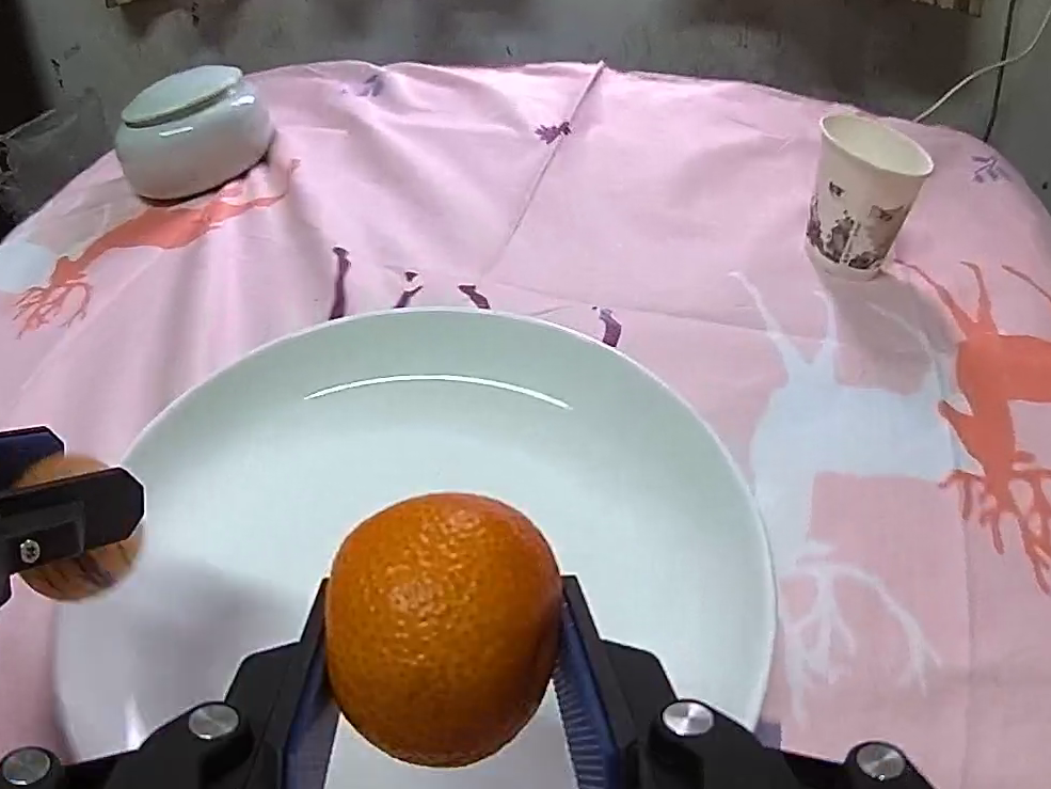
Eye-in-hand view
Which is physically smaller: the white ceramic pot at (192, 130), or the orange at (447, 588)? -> the orange
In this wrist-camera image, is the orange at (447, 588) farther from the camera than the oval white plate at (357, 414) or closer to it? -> closer
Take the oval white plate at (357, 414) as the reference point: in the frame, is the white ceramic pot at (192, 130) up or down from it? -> up
